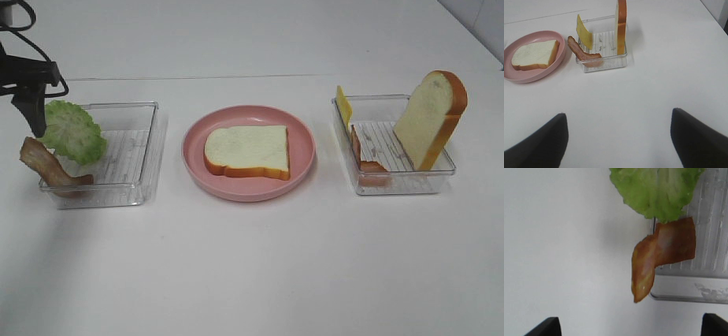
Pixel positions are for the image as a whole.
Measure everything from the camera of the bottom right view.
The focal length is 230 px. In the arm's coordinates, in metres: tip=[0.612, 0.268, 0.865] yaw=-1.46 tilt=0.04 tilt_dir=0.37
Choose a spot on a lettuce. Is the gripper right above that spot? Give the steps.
Lettuce: pixel (656, 189)
Spot straight below the gripper: (629, 296)
Error right in the image ≈ 0.020 m
Error up in the image ≈ 0.071 m
Image right, in the arm's axes = (cos(yaw), sin(yaw)) = (cos(-1.46), sin(-1.46)) = (0.111, -0.994)
Image up, in the arm's axes = (-sin(yaw), cos(yaw)) = (0.994, 0.111)
Move = error right * image right + error up * image up = 0.020 * (0.111, -0.994) + 0.071 * (0.994, 0.111) = (0.073, -0.012) m
Target = tip + move = (0.612, 0.268) + (0.073, -0.012) = (0.685, 0.256) m
Distance to move = sqrt(0.073^2 + (-0.012)^2) = 0.074 m
Lined up (within 0.02 m)? 0.074 >= 0.02, so no
